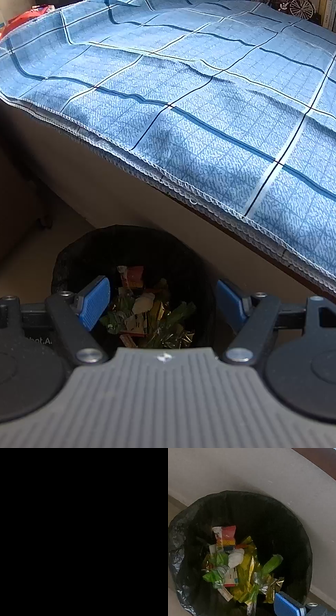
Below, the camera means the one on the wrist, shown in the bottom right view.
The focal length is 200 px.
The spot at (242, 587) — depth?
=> 0.495m.
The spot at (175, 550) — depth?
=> 0.331m.
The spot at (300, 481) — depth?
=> 0.299m.
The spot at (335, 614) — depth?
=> 0.093m.
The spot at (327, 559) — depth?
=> 0.452m.
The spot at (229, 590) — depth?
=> 0.520m.
